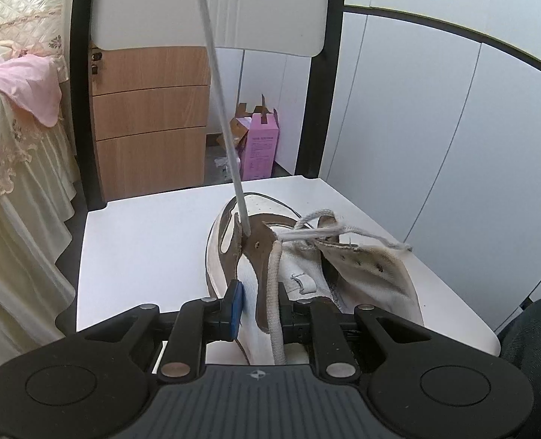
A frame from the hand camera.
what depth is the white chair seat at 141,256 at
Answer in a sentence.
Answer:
Relative to the camera, the white chair seat at 141,256 sits at a depth of 24.6 cm.
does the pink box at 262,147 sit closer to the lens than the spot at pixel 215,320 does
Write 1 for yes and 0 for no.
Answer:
0
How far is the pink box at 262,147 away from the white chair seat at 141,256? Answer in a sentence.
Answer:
The distance of the pink box at 262,147 from the white chair seat at 141,256 is about 88.4 cm.
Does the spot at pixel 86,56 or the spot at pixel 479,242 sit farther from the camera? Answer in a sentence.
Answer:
Comparing how far the spot at pixel 86,56 and the spot at pixel 479,242 are from the camera, the farther is the spot at pixel 479,242.
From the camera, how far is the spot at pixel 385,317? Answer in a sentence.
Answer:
Measured from the camera, the spot at pixel 385,317 is 8.5 cm away.
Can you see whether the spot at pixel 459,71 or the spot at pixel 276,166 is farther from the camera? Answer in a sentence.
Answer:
When the spot at pixel 459,71 and the spot at pixel 276,166 are compared by camera distance, the farther is the spot at pixel 276,166.
